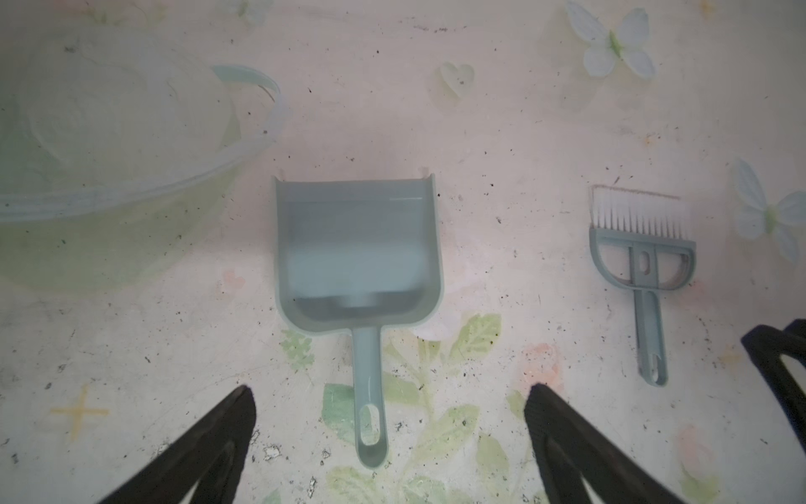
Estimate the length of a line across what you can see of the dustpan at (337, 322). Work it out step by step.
Real size ≈ 10.2 cm
Endpoints: (289, 324), (422, 320)
Size in pixels = √((422 - 289)² + (324 - 320)²) = 133 px
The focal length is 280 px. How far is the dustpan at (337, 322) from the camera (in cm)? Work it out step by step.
Depth = focal length · real size / size in pixels = 280 · 10.2 / 133 = 21.5 cm
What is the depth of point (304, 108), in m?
0.239
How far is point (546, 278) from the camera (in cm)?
25.1
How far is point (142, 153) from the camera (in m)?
0.214
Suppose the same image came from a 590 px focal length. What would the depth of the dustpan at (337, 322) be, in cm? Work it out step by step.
Depth = focal length · real size / size in pixels = 590 · 10.2 / 133 = 45.2 cm
